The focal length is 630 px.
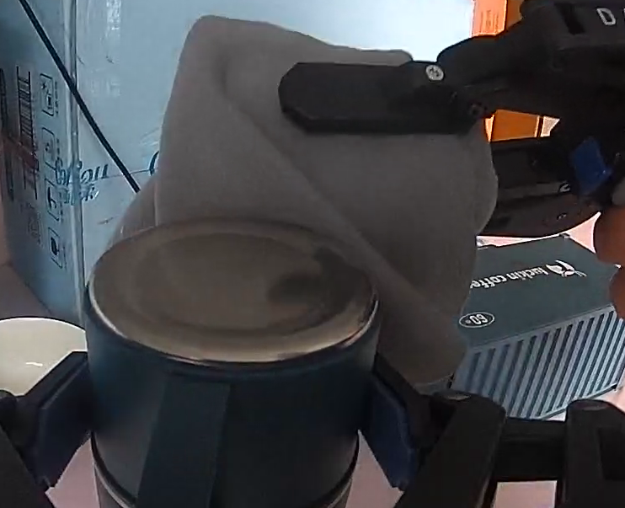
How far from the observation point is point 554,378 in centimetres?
41.2

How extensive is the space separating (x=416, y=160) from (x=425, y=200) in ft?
0.036

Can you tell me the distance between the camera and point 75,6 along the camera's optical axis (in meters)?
0.339

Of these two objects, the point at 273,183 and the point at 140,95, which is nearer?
the point at 273,183

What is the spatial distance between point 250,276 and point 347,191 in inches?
2.18

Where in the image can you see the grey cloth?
(293, 192)

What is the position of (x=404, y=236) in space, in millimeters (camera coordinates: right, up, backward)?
(25, 5, -167)

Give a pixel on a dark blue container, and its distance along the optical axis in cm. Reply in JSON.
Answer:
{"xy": [228, 388], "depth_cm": 9.7}

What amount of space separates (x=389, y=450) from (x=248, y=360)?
0.115 feet

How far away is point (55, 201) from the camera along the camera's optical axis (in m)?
0.413

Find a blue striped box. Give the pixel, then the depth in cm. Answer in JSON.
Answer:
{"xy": [547, 337], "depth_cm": 38.2}

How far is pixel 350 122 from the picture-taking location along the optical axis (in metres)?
0.161

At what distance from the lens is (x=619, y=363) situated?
0.451m

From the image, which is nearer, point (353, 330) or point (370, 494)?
point (353, 330)

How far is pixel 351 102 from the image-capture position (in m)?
0.162

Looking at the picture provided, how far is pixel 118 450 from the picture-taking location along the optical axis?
0.111m

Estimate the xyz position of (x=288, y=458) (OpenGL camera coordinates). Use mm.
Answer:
(-4, -36, -107)

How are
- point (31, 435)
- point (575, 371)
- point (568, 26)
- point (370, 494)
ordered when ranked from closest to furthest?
1. point (31, 435)
2. point (568, 26)
3. point (370, 494)
4. point (575, 371)

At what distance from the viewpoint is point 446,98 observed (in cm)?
16.2

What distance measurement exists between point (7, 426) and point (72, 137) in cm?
31.3
